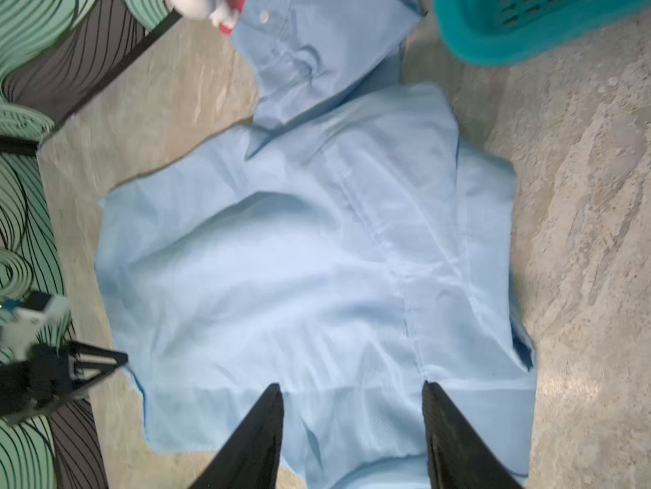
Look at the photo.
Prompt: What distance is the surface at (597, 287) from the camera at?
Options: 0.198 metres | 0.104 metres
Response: 0.198 metres

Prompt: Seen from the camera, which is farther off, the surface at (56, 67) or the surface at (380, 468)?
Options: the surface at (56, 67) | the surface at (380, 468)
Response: the surface at (56, 67)

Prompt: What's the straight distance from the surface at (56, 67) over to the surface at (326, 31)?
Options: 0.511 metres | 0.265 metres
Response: 0.511 metres

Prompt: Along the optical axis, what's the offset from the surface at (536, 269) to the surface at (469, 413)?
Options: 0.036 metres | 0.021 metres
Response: 0.036 metres

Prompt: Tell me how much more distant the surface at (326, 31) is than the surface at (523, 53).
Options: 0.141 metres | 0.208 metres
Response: 0.141 metres

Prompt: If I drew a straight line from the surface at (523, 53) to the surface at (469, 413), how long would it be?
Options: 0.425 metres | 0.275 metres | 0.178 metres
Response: 0.275 metres

